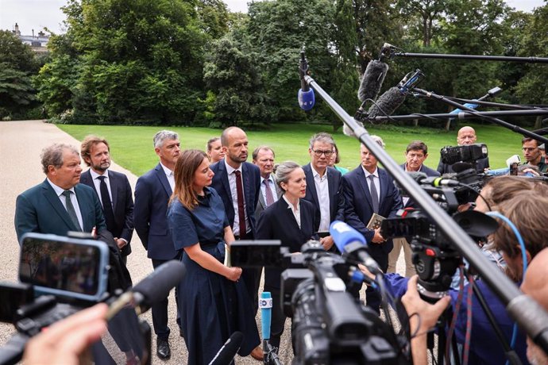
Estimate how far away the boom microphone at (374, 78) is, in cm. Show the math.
Edge pixels: (378, 60), (362, 102)
Real size across the view ≈ 40.2 cm
Size in the image = sqrt((378 - 362)^2 + (102 - 60)^2) = 45 px
Focal length ≈ 380 px
Distance from the camera = focal length * real size / size in the image = 380 * 40.2 / 45 = 339.5 cm
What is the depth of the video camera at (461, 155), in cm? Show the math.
Edge pixels: (440, 156), (487, 152)
Real size across the view ≈ 35.7 cm
Size in the image = sqrt((487 - 440)^2 + (156 - 152)^2) = 47 px
Distance from the camera = focal length * real size / size in the image = 380 * 35.7 / 47 = 288.6 cm
